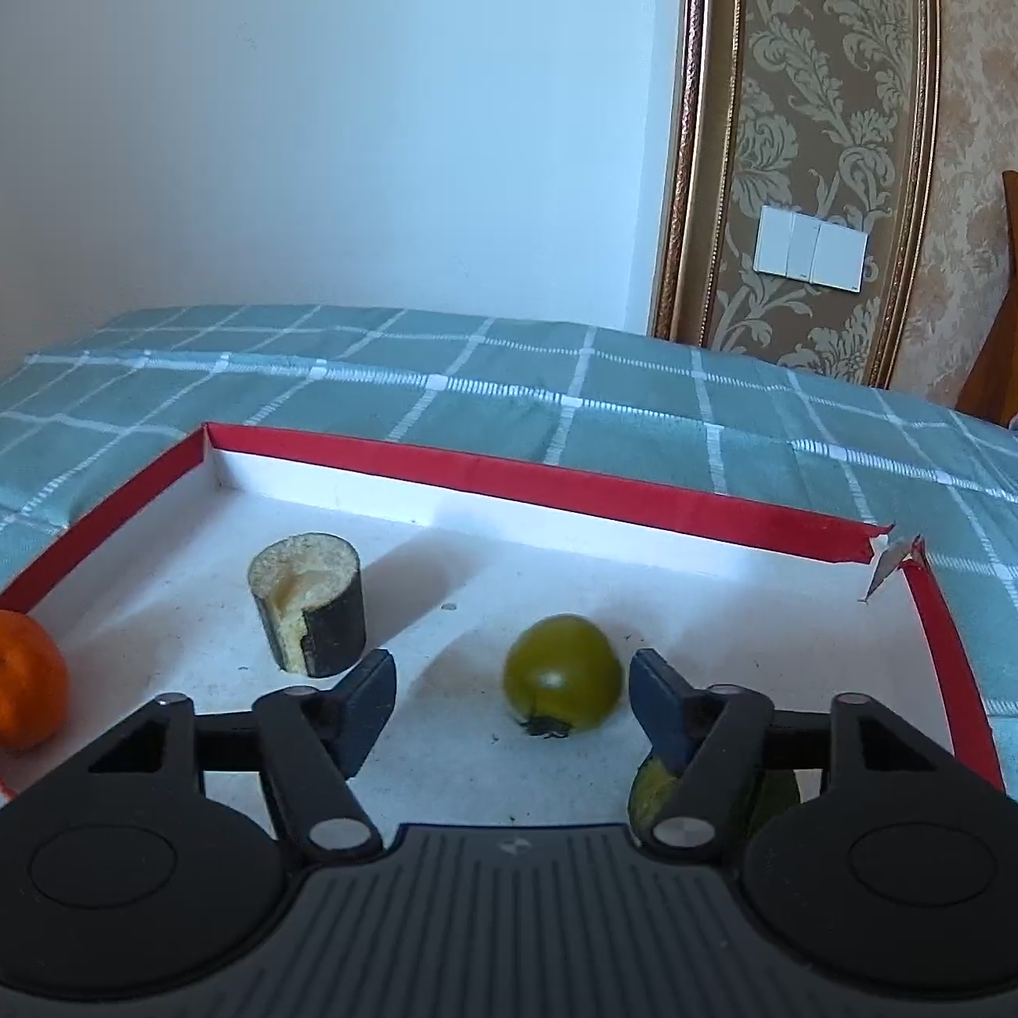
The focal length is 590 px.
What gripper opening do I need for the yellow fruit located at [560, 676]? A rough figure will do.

approximately 3 cm

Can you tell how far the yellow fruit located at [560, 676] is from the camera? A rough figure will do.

approximately 15 cm

